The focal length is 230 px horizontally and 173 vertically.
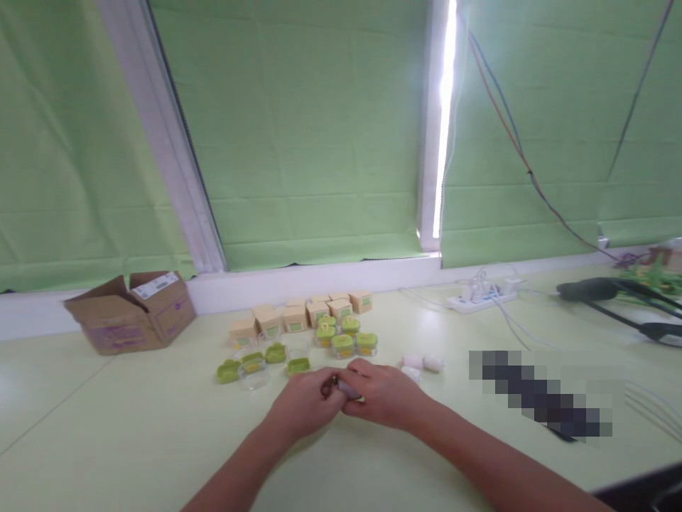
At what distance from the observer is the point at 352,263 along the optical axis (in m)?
0.806

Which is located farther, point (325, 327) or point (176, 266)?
point (176, 266)

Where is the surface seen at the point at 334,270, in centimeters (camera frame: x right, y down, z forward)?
(-2.1, 6.4, 78.9)

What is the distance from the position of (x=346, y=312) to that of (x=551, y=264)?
807mm

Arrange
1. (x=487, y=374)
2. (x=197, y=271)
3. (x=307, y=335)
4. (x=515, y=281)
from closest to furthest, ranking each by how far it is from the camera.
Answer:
(x=487, y=374)
(x=307, y=335)
(x=515, y=281)
(x=197, y=271)

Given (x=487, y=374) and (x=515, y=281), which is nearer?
(x=487, y=374)

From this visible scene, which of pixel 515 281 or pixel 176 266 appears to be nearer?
pixel 515 281

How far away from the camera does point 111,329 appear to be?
1.719ft

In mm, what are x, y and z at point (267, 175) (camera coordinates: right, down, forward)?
(-236, -342, 754)

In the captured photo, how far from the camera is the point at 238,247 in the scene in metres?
0.806

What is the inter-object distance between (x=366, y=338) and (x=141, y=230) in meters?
0.812

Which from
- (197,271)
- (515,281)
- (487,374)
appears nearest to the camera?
(487,374)

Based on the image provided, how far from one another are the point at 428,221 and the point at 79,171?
3.651ft

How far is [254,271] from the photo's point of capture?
777mm

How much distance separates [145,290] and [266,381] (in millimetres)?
406

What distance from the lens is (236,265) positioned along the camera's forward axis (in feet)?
2.613

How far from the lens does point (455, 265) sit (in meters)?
0.829

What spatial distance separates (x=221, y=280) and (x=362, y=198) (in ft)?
1.979

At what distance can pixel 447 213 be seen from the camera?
2.576ft

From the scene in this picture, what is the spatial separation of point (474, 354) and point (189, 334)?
2.111 ft

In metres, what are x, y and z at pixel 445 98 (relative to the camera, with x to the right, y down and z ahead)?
(0.316, -0.627, 0.708)

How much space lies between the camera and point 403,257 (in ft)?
2.739

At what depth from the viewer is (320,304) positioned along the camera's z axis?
626 millimetres
